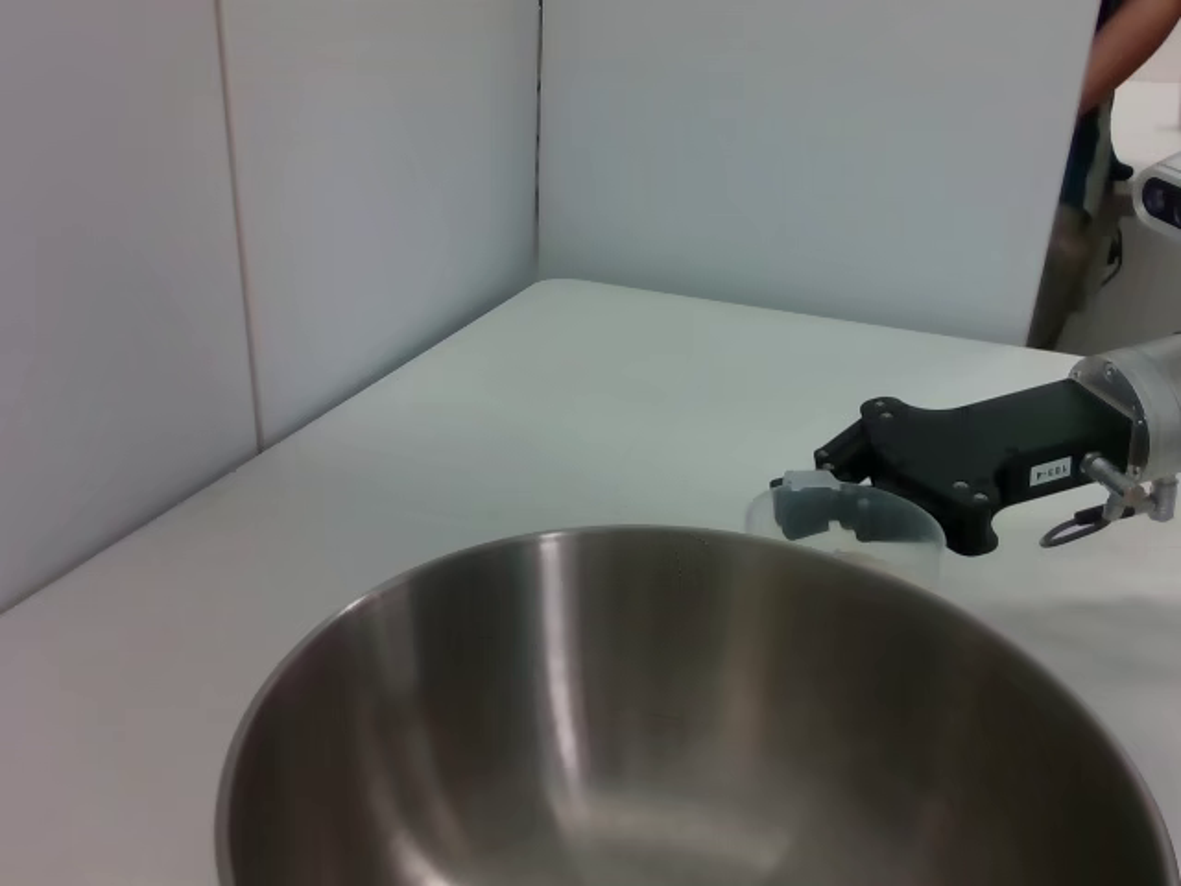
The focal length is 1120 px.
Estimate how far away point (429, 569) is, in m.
0.341
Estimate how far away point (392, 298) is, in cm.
73.2
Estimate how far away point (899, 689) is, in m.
0.332
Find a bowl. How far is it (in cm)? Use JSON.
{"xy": [587, 706], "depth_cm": 36.7}
